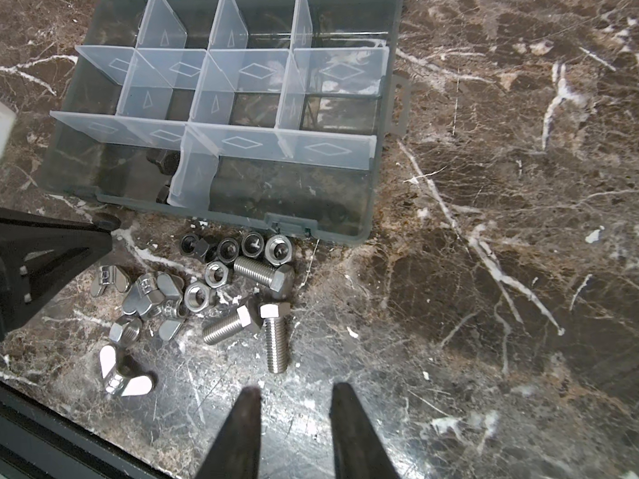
Prompt: Would the screw at (277, 279) remain out ahead of the end effector after it moves 50 millimetres forward? (yes/no)
Response: Yes

Prompt: Does reaching the screw at (277, 279) mean moving the hand left or right? Use a full sentence.
Response: The screw at (277, 279) lies to the gripper's left.

